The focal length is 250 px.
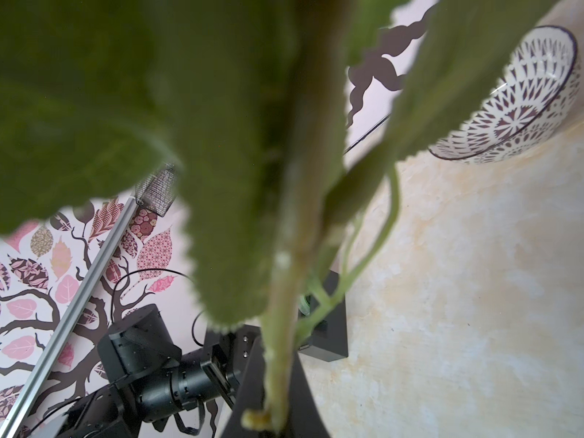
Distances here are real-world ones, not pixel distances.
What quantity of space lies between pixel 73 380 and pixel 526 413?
836 millimetres

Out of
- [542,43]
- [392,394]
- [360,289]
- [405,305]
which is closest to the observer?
[542,43]

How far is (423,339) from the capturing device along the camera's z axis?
267mm

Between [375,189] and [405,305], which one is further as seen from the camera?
[405,305]

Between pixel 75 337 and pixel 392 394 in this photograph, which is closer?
pixel 392 394

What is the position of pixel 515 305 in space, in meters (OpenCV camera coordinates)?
(0.179, 0.065, 0.213)

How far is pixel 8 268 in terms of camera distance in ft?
1.856

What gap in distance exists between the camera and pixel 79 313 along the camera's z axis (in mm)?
596

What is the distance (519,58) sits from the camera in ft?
0.766

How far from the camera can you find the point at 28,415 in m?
0.526

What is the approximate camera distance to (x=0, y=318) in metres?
0.539

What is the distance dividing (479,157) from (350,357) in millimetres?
267

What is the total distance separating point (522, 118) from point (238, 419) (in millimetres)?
327

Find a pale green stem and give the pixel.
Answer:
[285,265]

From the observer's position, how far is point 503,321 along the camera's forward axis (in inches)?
8.50

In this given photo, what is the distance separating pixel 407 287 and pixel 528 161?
0.539 feet

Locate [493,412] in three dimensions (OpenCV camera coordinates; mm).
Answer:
(150, 135, 200)

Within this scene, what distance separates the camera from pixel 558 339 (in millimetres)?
186
